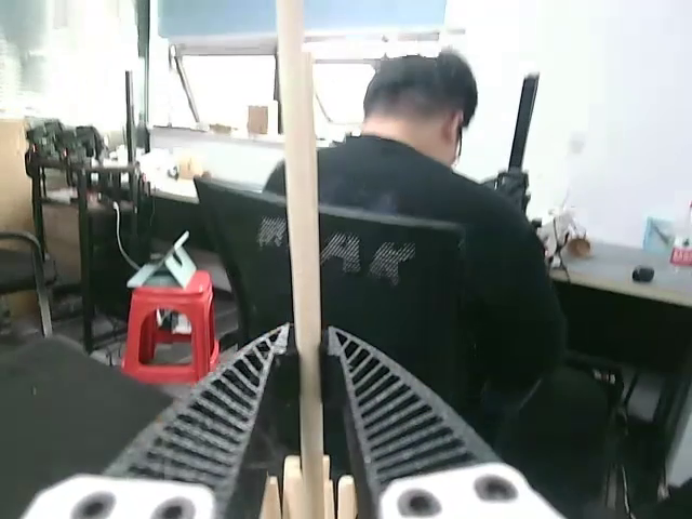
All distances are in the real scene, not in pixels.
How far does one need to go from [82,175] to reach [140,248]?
13.70 inches

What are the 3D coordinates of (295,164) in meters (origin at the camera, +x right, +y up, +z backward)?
(-0.010, 0.021, -0.116)

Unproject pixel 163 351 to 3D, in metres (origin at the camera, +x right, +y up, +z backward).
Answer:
(-0.632, -0.358, -1.771)

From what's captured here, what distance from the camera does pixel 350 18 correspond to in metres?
2.347

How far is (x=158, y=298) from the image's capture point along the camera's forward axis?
4.992 ft

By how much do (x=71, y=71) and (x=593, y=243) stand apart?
2.468 metres

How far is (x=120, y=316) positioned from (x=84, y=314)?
16.1 cm

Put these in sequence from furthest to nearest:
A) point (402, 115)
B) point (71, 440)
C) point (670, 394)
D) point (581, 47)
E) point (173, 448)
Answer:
point (581, 47), point (670, 394), point (402, 115), point (71, 440), point (173, 448)

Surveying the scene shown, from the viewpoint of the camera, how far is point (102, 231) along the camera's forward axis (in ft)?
6.260

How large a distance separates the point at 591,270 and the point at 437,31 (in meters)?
1.332

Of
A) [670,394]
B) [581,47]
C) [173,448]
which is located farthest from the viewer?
[581,47]

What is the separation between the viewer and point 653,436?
1.432 meters

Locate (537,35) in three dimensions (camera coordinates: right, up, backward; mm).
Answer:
(750, 822, -1865)

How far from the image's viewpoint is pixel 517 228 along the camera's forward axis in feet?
2.077

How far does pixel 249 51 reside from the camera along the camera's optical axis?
2.507m

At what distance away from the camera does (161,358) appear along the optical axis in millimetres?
1738

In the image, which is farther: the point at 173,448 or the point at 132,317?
the point at 132,317

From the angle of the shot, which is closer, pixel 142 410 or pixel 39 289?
pixel 142 410

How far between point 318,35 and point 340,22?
0.123 metres

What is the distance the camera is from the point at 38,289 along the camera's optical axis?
5.534 feet

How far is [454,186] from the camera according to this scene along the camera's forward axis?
64.0 centimetres

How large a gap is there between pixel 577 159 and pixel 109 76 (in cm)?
227.2
